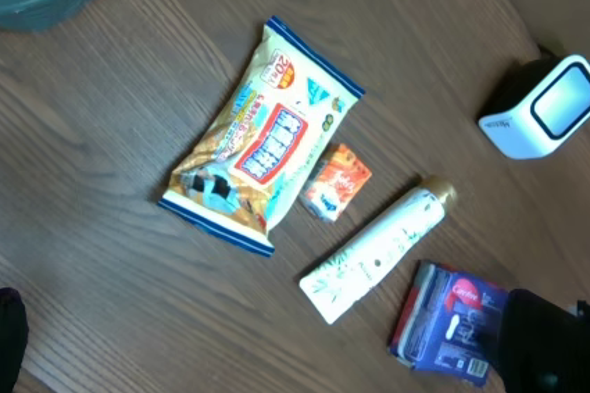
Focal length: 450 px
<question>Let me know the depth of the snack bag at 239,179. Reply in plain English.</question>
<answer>That's 46.3 cm.</answer>
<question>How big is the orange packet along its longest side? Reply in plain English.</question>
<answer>Best guess, 7.9 cm.</answer>
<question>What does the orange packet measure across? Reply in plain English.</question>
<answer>I'd put it at 5.3 cm.</answer>
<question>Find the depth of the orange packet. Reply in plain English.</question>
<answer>Its depth is about 49.7 cm.</answer>
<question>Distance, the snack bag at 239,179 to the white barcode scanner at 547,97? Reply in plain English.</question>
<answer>Roughly 39.7 cm.</answer>
